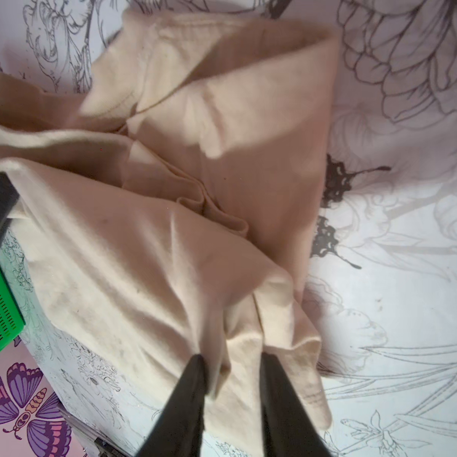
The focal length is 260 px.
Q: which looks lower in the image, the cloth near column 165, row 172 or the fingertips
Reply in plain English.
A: In the image, the fingertips appear lower than the cloth near column 165, row 172.
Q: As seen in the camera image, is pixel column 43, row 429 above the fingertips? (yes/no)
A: No.
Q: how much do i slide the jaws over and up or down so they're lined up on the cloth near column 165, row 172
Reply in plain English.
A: I'd say 3.8 cm to the left and 5.0 cm up.
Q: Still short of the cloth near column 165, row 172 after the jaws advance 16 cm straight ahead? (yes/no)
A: No
